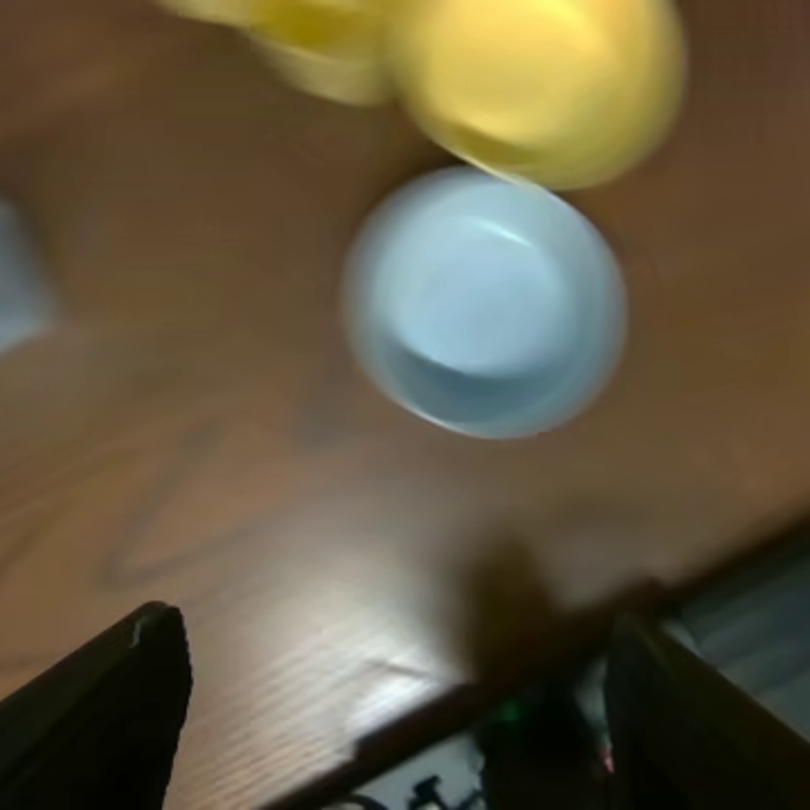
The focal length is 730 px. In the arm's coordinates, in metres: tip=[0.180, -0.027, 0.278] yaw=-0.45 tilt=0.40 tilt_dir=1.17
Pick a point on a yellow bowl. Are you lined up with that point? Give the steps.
Yellow bowl: pixel (541, 79)
Spot straight below the gripper: (402, 454)
Error right in the picture ≈ 0.070 m
Error up in the picture ≈ 0.194 m
Picture right, in the arm's axes = (cos(yaw), sin(yaw)) = (cos(-0.45), sin(-0.45)) = (0.900, -0.435)
Picture up, in the arm's axes = (-sin(yaw), cos(yaw)) = (0.435, 0.900)
Move = error right × picture right + error up × picture up = 0.070 × (0.900, -0.435) + 0.194 × (0.435, 0.900) = (0.147, 0.144) m
Target = tip + move = (0.180, -0.027) + (0.147, 0.144) = (0.327, 0.117) m
Length of the move = √(0.147² + 0.144²) = 0.206 m
Lined up (within 0.02 m)? 0.206 ≥ 0.02, so no
